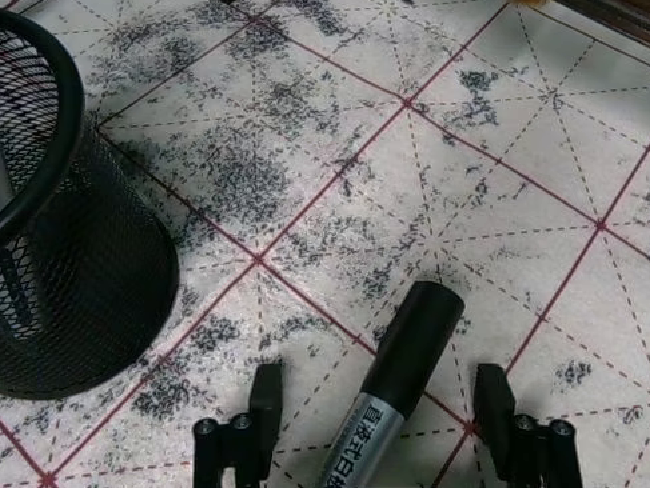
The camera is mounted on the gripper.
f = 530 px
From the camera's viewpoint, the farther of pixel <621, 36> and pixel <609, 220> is pixel <621, 36>.
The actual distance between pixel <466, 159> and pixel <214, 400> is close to 14.1 cm.
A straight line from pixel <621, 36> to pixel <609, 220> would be 11.3 cm long.
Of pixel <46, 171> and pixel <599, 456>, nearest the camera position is pixel <46, 171>.
